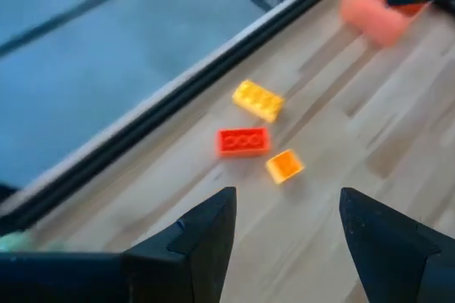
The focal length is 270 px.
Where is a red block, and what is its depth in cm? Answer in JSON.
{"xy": [244, 142], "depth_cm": 35.9}
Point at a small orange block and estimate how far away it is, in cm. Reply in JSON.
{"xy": [284, 165], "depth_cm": 34.8}
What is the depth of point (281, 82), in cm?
42.0
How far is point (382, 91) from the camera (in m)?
0.436
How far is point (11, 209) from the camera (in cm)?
29.6
